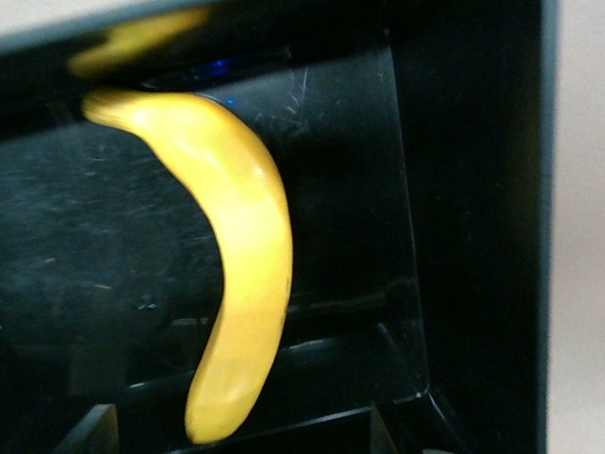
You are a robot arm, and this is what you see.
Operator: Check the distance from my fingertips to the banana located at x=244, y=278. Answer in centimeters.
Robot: 5.7 centimeters
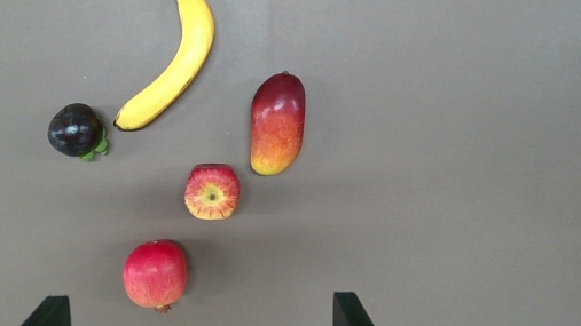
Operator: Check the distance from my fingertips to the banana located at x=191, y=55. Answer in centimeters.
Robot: 38.1 centimeters
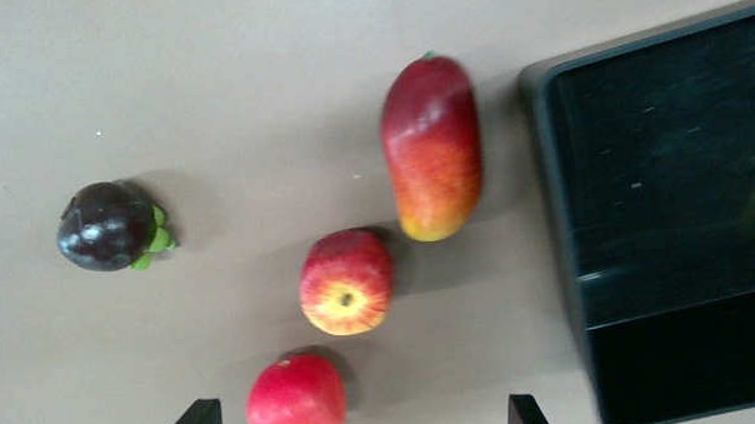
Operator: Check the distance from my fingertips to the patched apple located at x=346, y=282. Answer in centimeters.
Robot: 15.9 centimeters
